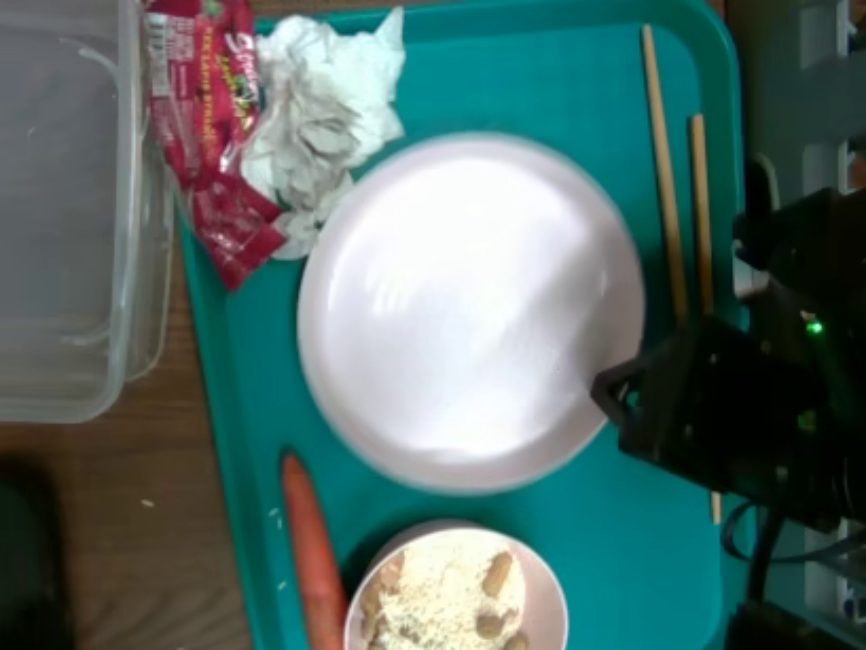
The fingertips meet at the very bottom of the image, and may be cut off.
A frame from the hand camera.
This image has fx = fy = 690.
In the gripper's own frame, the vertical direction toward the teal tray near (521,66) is up.
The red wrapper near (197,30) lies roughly 30.3 cm from the fingertips.
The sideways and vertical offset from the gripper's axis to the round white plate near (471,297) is 3.9 cm to the right and 5.2 cm down.
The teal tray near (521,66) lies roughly 34.2 cm from the fingertips.
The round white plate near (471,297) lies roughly 29.6 cm from the fingertips.
